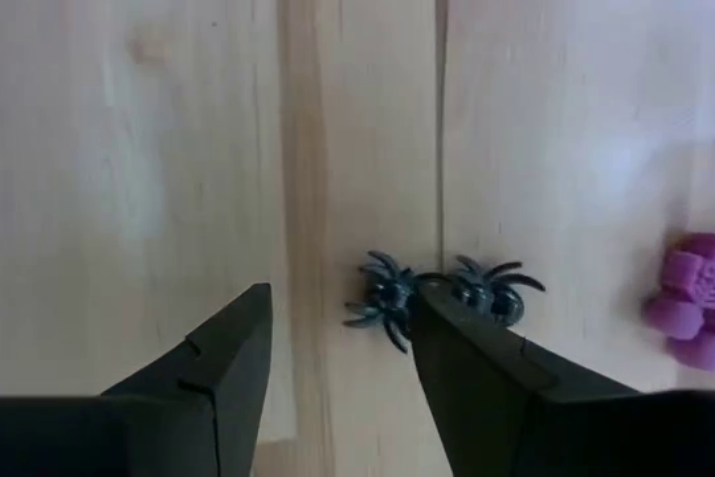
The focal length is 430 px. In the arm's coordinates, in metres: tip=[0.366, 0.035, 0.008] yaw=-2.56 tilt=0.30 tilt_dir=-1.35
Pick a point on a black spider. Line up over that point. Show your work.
Black spider: at (381, 298)
Where the gripper would land: (342, 298)
Gap right in the image ≈ 0.012 m
Gap up in the image ≈ 0.000 m
Image right, in the arm's axes = (cos(yaw), sin(yaw)) = (cos(-2.56), sin(-2.56)) = (-0.836, -0.549)
Image up, in the arm's axes = (-sin(yaw), cos(yaw)) = (0.549, -0.836)
Move = gap right · image right + gap up · image up = 0.012 · (-0.836, -0.549) + 0.000 · (0.549, -0.836) = (-0.010, -0.007) m
New position = tip + move = (0.366, 0.035) + (-0.010, -0.007) = (0.356, 0.028) m
Distance to move = √((-0.010)² + (-0.007)²) = 0.012 m
Lined up to begin with (within 0.02 m)? 0.012 < 0.02, so yes
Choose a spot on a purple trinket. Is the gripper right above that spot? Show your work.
Purple trinket: at (690, 304)
Where the gripper would land: (342, 298)
Gap right in the image ≈ 0.107 m
Gap up in the image ≈ -0.005 m
Image right, in the arm's axes = (cos(yaw), sin(yaw)) = (cos(-2.56), sin(-2.56)) = (-0.836, -0.549)
Image up, in the arm's axes = (-sin(yaw), cos(yaw)) = (0.549, -0.836)
Move = gap right · image right + gap up · image up = 0.107 · (-0.836, -0.549) + (-0.005) · (0.549, -0.836) = (-0.092, -0.055) m
New position = tip + move = (0.366, 0.035) + (-0.092, -0.055) = (0.274, -0.020) m
Distance to move = √((-0.092)² + (-0.055)²) = 0.107 m
Lined up (within 0.02 m)? 0.107 ≥ 0.02, so no
